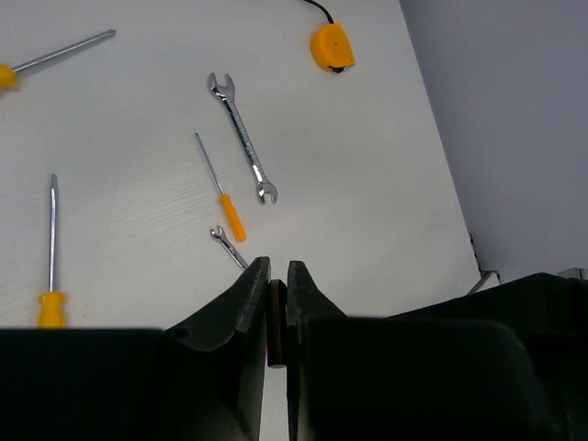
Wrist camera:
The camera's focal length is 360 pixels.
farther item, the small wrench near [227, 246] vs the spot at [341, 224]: spot at [341, 224]
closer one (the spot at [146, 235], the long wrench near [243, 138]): spot at [146, 235]
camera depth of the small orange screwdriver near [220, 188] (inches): 14.4
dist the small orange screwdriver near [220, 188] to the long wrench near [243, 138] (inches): 2.4
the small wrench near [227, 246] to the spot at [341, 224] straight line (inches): 6.5
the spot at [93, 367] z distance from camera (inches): 1.2
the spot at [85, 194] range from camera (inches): 11.6
